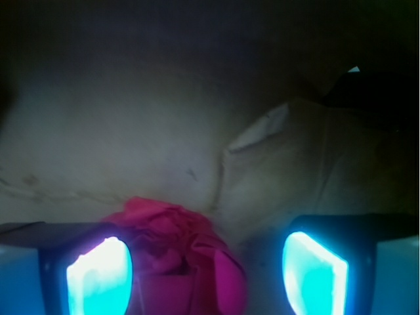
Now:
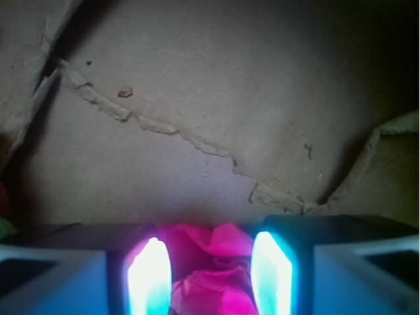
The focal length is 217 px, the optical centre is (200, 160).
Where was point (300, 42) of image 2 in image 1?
[154, 97]
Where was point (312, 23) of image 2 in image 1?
[159, 79]
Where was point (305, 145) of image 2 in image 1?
[187, 172]
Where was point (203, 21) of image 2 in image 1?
[73, 109]
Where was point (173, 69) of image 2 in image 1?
[63, 151]
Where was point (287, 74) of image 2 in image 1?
[153, 125]
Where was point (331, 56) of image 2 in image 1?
[184, 98]
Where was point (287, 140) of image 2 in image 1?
[172, 173]
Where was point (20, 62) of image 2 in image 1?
out of view
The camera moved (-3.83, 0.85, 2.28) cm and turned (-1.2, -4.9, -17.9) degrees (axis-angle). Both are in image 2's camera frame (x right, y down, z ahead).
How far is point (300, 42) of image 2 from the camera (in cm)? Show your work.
Same point in image 1: (154, 97)
Lens distortion: too large to triangulate
Depth by eye: about 7.5 cm
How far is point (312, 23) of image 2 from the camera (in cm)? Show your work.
Same point in image 1: (159, 79)
Lens distortion: too large to triangulate
Depth by eye: about 7.4 cm
